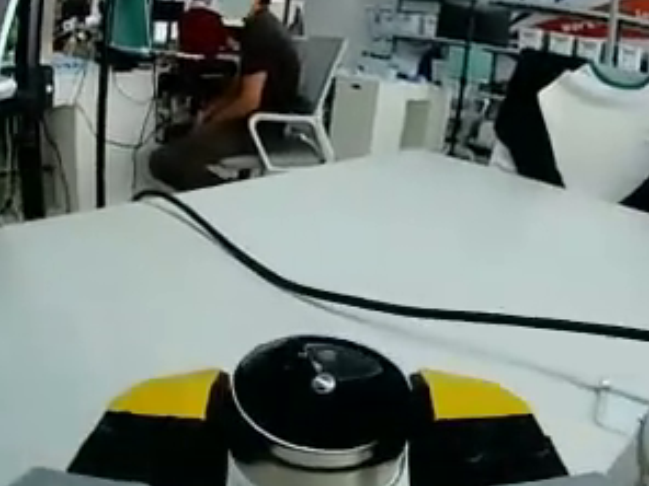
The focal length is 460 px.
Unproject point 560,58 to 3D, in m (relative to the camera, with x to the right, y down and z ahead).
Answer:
(0.515, -0.381, 0.846)

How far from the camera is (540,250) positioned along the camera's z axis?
1.598ft

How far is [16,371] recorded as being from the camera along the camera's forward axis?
0.21 metres

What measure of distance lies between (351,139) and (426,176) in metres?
2.60

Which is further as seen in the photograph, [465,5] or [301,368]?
[465,5]

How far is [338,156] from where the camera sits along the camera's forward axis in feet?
11.09

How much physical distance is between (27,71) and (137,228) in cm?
28.6

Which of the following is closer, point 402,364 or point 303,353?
point 303,353

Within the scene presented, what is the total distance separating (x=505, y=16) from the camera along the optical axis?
308.4 centimetres

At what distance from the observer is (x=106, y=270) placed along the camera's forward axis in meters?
0.33

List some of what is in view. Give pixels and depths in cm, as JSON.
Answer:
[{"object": "white bench", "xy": [40, 344], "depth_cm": 23.7}]

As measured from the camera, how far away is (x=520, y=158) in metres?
0.87

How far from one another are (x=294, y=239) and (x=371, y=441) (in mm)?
352

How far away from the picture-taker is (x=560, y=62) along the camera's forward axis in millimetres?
846

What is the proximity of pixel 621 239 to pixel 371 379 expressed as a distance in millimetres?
591

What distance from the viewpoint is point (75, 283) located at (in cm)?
30.5

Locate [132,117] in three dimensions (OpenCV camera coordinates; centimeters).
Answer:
(-78.5, -49.4, 171.9)

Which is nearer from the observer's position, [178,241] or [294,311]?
[294,311]
